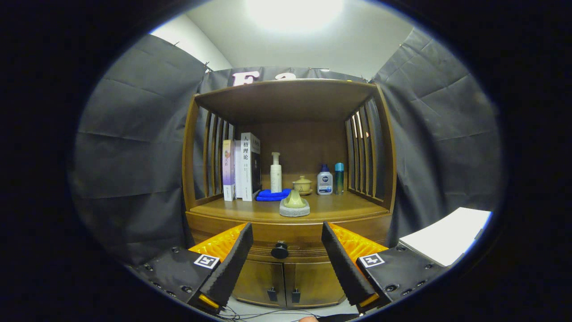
what depth is the countertop located at (x=330, y=206) at 15.5 in
Camera distance of the point at (x=295, y=120)? 24.7 in
Which object has the greater depth, the point at (x=183, y=104) or the point at (x=193, y=205)? The point at (x=183, y=104)
